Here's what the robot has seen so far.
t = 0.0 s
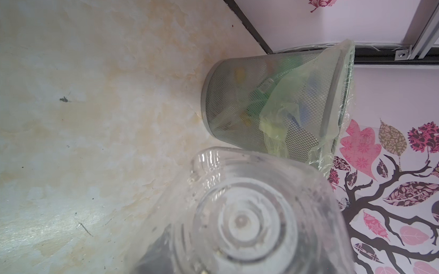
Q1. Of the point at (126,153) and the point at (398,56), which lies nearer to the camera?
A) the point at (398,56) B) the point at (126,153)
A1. B) the point at (126,153)

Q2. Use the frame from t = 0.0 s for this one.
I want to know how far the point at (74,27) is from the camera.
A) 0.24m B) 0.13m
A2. A) 0.24m

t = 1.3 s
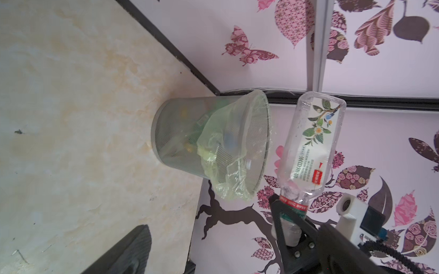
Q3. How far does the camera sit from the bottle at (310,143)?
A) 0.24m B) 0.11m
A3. A) 0.24m

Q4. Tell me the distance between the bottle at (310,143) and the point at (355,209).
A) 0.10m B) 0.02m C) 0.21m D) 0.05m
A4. A) 0.10m

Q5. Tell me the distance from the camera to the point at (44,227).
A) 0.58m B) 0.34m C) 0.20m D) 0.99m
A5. B) 0.34m

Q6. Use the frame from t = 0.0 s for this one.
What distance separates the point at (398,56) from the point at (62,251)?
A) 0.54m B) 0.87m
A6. B) 0.87m

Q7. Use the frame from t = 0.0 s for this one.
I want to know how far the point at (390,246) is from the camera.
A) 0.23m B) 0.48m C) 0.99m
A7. B) 0.48m

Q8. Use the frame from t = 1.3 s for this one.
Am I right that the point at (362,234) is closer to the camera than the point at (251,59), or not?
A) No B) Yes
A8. B) Yes

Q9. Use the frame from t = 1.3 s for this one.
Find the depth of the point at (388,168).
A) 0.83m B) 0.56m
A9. B) 0.56m

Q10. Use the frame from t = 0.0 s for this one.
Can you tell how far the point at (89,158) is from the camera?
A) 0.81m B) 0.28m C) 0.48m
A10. B) 0.28m

